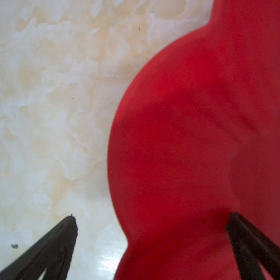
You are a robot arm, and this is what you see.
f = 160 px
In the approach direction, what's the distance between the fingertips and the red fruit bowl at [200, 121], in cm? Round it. 3 cm
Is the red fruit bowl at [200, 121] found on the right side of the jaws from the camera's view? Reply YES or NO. YES
